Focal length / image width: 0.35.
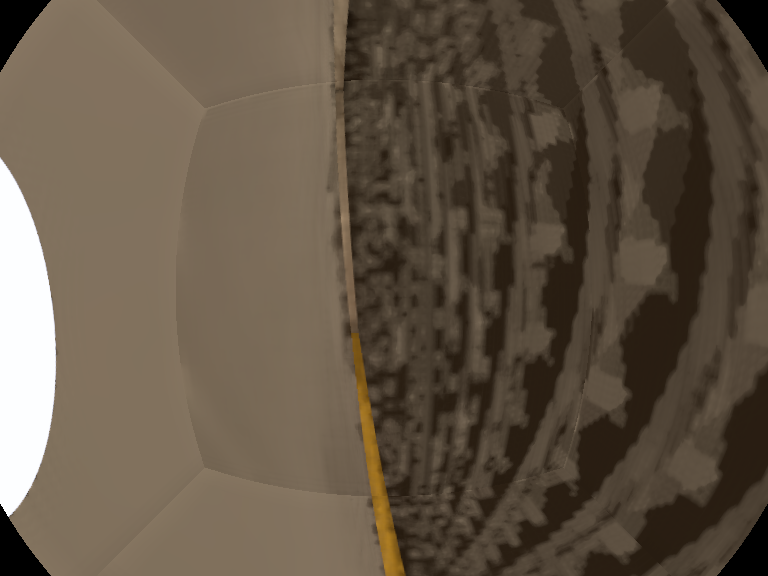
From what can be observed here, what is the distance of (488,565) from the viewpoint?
3.64 inches

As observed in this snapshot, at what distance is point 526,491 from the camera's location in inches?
3.05

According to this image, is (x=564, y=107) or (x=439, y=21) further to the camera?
(x=439, y=21)

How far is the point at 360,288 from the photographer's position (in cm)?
137.1

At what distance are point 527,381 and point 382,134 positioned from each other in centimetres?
35.7

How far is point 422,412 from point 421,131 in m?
0.262

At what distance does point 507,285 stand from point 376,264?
0.457 metres

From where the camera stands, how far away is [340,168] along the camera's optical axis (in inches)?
91.36

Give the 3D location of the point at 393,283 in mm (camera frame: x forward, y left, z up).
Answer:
(365, -13, 6)

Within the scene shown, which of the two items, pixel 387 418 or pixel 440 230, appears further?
pixel 387 418

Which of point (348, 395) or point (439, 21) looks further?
point (348, 395)

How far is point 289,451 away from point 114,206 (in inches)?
2.27

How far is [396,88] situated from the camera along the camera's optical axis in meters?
0.224

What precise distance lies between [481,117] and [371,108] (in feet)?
1.343

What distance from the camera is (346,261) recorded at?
2606 mm

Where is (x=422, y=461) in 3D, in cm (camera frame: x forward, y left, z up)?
(26.8, -4.6, -20.7)

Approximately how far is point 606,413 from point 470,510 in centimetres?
14.5

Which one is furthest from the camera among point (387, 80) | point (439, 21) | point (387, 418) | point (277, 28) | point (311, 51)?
point (387, 418)

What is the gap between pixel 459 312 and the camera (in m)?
0.150

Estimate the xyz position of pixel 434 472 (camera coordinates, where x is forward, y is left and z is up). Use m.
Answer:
(0.218, -0.051, -0.185)

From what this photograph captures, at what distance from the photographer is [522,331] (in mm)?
90

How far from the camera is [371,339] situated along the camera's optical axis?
914mm

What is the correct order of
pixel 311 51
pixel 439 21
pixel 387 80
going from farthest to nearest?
pixel 387 80
pixel 311 51
pixel 439 21
